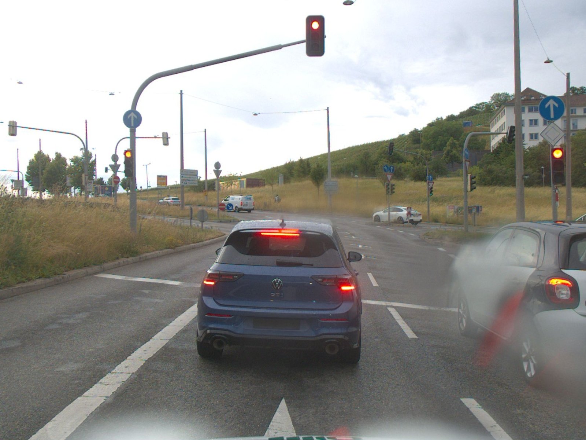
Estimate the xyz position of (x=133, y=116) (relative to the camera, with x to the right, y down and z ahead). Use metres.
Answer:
(-5.11, -3.17, 18.84)

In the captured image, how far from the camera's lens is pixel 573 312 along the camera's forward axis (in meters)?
5.36

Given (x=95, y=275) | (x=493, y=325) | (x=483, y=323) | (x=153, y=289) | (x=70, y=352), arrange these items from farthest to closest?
1. (x=95, y=275)
2. (x=153, y=289)
3. (x=483, y=323)
4. (x=493, y=325)
5. (x=70, y=352)

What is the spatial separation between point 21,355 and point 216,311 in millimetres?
2288

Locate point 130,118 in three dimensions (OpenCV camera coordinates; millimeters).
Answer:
(-5196, -3088, 18846)

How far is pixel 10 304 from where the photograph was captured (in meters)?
9.23

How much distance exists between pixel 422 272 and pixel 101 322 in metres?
10.5

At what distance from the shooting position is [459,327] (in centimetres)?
857

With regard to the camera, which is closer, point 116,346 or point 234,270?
point 234,270

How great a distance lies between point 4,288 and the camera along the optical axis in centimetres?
1004

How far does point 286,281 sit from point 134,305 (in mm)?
4624

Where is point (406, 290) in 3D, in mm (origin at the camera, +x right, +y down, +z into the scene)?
(2458, 1449, 12818)

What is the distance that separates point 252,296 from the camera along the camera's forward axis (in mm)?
5790

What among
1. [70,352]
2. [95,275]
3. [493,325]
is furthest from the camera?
[95,275]

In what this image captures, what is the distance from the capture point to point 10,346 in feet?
21.7

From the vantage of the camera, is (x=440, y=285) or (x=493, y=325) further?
(x=440, y=285)

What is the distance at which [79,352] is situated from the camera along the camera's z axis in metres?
6.45

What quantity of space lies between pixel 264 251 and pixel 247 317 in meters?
0.63

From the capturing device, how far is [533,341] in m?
5.78

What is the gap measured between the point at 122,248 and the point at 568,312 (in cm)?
1369

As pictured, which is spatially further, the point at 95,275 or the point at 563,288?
the point at 95,275

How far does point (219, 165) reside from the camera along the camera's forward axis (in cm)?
4869

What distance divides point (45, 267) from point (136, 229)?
251 inches
